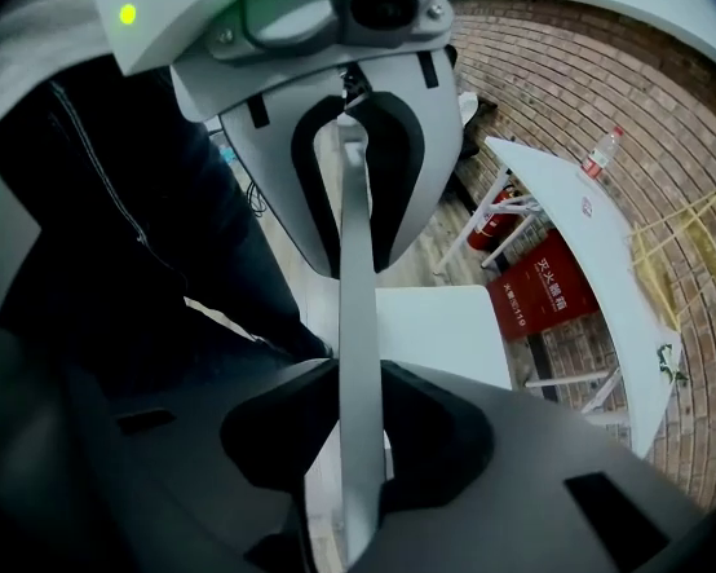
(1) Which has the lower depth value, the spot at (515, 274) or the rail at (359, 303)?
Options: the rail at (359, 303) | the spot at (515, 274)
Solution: the rail at (359, 303)
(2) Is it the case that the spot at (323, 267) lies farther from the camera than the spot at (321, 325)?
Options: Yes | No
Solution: No
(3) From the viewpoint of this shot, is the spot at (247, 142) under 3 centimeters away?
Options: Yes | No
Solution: No
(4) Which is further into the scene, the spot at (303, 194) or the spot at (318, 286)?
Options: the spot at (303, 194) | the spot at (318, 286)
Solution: the spot at (318, 286)
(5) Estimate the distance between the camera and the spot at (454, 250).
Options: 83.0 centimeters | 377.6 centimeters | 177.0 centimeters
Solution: 83.0 centimeters
